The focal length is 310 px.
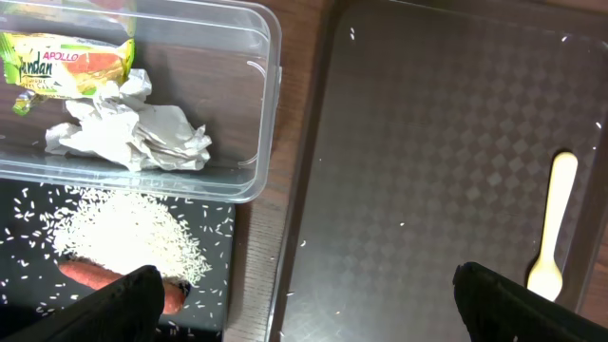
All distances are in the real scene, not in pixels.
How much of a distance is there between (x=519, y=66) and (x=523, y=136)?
6.7 centimetres

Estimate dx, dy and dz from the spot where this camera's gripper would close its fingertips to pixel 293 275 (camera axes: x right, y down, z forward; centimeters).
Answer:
(-1.3, 7.3, 22.2)

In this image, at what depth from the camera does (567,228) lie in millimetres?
308

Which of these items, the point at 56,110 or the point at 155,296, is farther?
the point at 56,110

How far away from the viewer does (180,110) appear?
283mm

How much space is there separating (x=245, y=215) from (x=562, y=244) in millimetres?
323

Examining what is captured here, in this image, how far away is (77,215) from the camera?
31.2 centimetres

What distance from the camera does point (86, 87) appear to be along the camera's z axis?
27.9 cm

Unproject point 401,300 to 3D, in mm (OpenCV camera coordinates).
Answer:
(98, 134, 318)

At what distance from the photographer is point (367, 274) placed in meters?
0.32

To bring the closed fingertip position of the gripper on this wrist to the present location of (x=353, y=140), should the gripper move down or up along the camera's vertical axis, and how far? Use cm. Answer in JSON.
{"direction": "up", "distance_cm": 6.4}

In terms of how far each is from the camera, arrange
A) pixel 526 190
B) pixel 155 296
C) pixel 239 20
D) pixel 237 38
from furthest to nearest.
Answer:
pixel 526 190 → pixel 237 38 → pixel 239 20 → pixel 155 296

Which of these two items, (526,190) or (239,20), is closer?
(239,20)

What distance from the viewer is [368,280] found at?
0.32 m

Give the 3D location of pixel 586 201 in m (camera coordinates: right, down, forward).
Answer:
(0.280, 0.030, 0.305)

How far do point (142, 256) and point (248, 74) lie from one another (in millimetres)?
213

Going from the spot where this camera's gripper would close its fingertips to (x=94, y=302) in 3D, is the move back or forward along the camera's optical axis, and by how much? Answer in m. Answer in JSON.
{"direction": "back", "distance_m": 0.027}

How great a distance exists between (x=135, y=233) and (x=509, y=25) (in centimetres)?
42.0

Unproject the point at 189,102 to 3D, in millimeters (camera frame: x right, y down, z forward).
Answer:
(-114, -68, 300)

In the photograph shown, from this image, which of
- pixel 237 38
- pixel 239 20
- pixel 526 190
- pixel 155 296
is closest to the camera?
pixel 155 296

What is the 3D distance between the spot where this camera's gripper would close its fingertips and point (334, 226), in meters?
0.22

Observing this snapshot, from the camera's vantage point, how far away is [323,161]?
0.30 meters

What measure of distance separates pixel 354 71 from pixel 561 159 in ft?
0.72

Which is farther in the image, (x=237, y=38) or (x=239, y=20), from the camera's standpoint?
(x=237, y=38)

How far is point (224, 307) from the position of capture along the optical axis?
0.32 metres

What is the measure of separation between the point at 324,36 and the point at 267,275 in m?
0.24

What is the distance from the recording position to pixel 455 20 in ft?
0.95
